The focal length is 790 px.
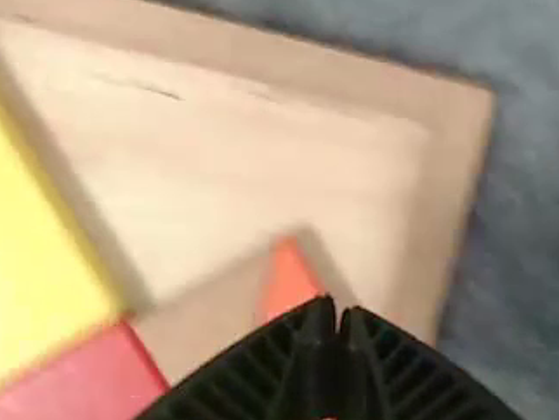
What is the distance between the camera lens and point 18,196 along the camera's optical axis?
0.549 feet

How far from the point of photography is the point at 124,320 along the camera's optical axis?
0.560 feet

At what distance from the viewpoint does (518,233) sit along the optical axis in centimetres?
16.9

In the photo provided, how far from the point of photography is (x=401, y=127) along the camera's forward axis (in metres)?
0.166

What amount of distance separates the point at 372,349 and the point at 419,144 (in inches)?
2.52

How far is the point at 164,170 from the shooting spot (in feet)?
0.562

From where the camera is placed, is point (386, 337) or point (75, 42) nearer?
point (386, 337)

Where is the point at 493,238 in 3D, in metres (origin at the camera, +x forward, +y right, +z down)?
(0.169, 0.047, 0.006)

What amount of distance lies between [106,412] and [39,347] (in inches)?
0.76

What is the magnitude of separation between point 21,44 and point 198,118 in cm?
3.8

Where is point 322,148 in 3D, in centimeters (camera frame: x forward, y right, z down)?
(16.8, 0.9, -1.3)

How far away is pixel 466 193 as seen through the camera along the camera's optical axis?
0.536 feet

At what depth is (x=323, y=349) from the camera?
116mm

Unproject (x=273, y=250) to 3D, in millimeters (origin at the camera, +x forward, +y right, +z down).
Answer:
(171, -1, 9)

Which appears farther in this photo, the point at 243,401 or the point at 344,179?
the point at 344,179

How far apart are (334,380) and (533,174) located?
7.5cm

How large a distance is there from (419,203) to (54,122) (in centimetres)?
7.8

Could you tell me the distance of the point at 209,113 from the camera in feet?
0.554

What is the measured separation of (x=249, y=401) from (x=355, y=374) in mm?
19

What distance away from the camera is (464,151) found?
162 millimetres

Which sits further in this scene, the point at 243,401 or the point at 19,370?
the point at 19,370
